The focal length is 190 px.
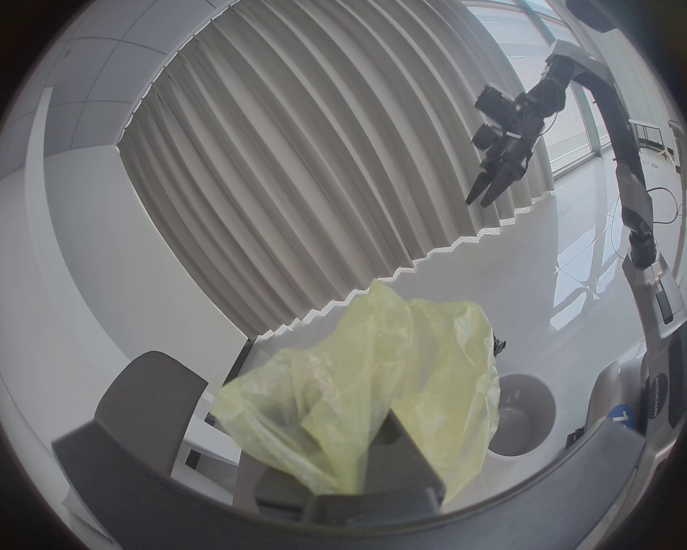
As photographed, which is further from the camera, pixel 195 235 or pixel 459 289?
pixel 195 235

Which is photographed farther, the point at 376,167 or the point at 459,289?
the point at 376,167

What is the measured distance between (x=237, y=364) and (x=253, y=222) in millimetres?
1397

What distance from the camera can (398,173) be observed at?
3.884ft

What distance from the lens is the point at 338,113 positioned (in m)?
0.982

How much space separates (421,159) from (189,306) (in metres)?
2.320

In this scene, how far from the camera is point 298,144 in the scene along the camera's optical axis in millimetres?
1088

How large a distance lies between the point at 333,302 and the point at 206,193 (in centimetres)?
143.9

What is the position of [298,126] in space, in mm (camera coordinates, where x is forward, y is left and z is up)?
(987, 299, 980)

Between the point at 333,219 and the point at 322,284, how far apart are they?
1.842 ft

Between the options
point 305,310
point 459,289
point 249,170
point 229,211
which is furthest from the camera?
point 305,310

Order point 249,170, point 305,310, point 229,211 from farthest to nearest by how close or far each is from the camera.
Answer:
1. point 305,310
2. point 229,211
3. point 249,170

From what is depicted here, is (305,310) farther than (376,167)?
Yes

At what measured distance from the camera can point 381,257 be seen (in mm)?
1407

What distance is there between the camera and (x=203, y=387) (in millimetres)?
391

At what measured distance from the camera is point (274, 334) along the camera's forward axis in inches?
72.50

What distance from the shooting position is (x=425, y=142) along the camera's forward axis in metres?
1.052

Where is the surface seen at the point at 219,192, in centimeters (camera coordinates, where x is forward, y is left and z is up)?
(124.6, 101.0, 67.4)

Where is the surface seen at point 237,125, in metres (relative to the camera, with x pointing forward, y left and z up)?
(0.994, 0.771, 1.091)

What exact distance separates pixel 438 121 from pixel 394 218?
771 millimetres

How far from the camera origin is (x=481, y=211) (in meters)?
1.171

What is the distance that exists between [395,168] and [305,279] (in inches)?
44.07

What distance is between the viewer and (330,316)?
61.03 inches
